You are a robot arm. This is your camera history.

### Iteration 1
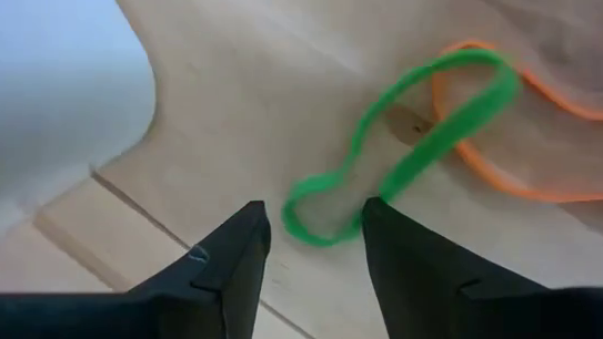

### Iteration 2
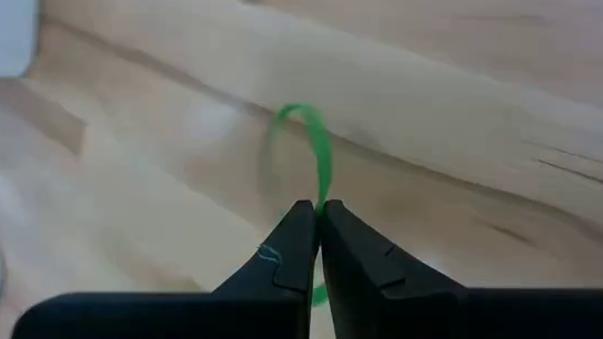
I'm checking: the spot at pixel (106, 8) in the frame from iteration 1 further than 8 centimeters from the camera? Yep

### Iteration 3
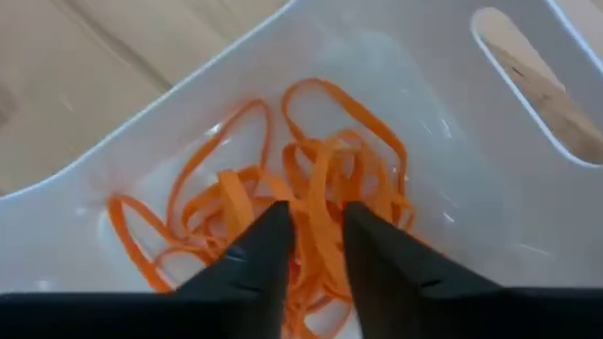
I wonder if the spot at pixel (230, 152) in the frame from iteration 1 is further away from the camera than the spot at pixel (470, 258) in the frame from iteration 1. Yep

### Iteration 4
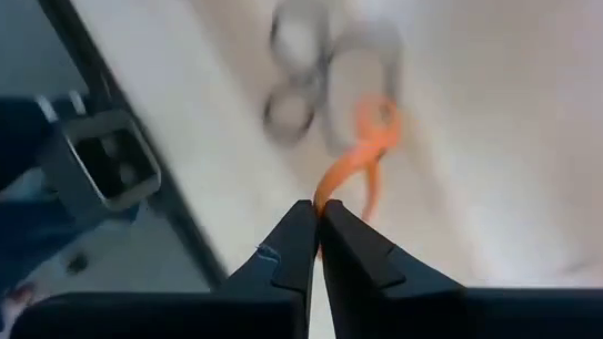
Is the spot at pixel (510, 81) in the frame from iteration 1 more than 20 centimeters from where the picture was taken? Nope
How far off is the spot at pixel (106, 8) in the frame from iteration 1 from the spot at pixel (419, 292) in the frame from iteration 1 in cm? 11.8

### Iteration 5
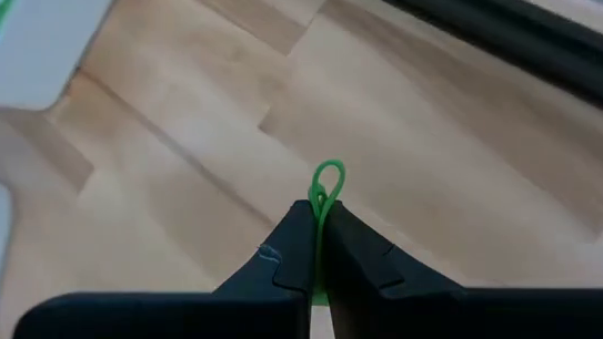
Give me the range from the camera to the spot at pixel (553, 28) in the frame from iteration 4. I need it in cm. 15.3
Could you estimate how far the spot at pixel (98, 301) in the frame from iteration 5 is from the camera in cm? 3.4
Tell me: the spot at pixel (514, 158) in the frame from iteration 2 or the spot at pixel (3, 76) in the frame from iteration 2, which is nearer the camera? spot at pixel (514, 158) in the frame from iteration 2
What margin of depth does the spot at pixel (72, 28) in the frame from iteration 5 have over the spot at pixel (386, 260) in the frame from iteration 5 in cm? 16.6
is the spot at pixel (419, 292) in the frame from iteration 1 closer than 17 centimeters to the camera Yep
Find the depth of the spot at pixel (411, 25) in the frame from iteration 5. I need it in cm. 19.0
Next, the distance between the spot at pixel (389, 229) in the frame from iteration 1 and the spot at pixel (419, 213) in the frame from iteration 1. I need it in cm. 2.2
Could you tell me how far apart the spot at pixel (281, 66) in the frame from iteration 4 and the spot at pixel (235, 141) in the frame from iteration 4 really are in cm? 4.9
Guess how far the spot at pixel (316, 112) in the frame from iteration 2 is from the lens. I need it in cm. 14.1
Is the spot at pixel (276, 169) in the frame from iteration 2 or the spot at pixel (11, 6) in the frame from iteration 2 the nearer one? spot at pixel (276, 169) in the frame from iteration 2
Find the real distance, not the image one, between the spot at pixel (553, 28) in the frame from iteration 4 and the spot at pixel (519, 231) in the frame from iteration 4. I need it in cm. 9.4
